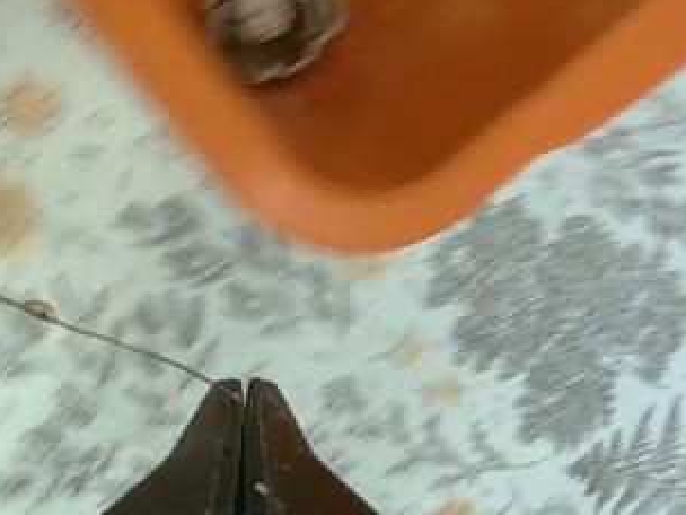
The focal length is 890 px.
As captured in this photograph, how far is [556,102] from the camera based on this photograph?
22.9 centimetres

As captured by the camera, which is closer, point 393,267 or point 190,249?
point 190,249

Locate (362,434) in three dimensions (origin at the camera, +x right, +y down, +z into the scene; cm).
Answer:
(0.7, 7.4, 37.1)

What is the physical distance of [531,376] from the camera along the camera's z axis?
1.321 ft

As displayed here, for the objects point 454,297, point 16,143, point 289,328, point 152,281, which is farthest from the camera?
point 454,297

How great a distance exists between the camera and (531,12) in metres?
0.251

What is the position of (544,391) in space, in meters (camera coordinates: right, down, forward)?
(0.090, 0.061, 0.409)

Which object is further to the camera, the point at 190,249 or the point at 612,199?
the point at 612,199

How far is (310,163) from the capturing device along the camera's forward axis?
21.5 centimetres

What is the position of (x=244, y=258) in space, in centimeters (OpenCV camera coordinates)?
(-3.6, 0.1, 32.2)

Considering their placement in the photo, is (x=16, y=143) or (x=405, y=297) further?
(x=405, y=297)

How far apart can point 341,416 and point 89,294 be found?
12.0 centimetres

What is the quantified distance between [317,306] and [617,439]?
0.186m

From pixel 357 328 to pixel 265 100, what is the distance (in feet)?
0.387

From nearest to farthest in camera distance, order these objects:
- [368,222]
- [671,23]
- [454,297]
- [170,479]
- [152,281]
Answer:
[170,479]
[368,222]
[671,23]
[152,281]
[454,297]

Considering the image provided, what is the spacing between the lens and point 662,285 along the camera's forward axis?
0.422 meters

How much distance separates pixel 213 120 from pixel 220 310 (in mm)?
144

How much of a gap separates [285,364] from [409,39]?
13.7 cm

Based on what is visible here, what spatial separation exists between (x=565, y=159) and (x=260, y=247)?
13.6 cm

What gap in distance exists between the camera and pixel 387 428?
0.375 m

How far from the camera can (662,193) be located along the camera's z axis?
0.404 metres

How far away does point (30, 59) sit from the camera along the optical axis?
0.269 metres

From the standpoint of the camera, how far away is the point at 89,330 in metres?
0.303
